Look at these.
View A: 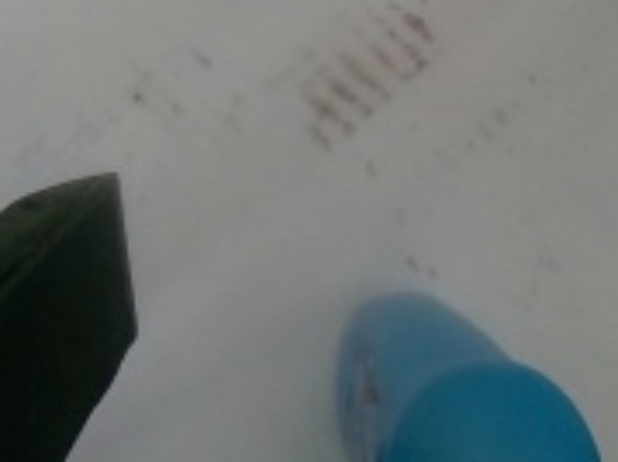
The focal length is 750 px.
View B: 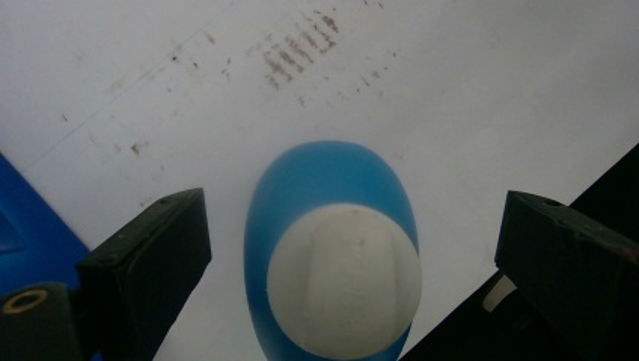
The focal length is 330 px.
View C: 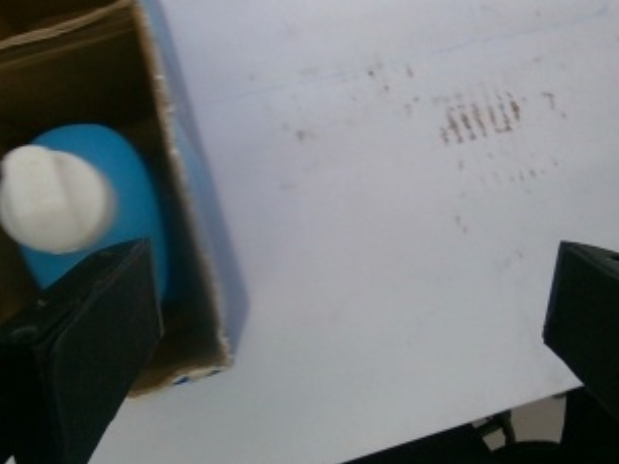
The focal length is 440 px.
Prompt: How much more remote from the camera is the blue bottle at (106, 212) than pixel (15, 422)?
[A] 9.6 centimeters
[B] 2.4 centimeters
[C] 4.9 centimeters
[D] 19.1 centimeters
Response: A

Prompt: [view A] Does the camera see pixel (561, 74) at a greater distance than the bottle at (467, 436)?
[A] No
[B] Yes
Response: B

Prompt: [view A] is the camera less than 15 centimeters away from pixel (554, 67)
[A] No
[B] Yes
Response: A

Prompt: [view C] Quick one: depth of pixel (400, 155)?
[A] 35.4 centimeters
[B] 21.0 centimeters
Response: A

